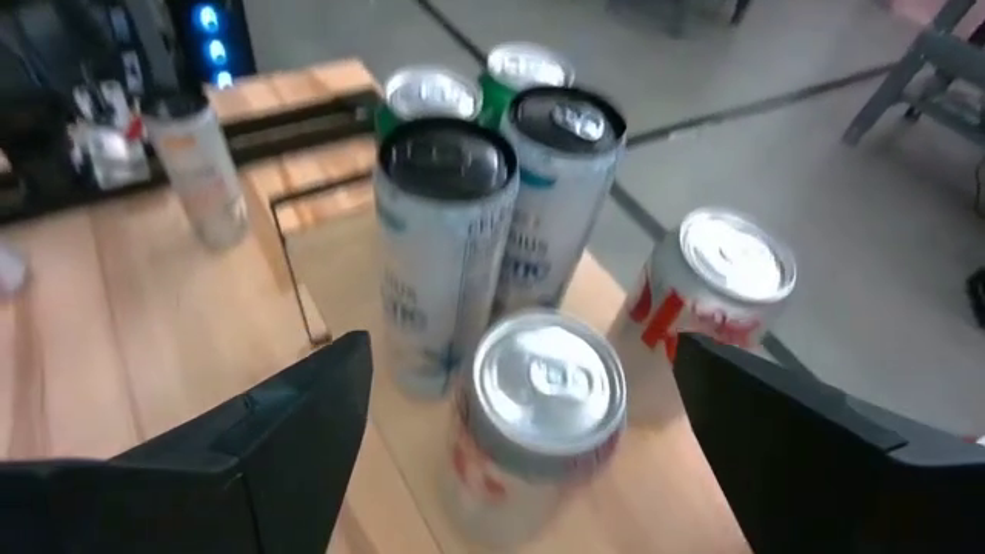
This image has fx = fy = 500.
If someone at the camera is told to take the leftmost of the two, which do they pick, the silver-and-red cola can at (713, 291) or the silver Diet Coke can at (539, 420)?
The silver Diet Coke can.

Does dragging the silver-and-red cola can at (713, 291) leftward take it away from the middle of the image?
No.

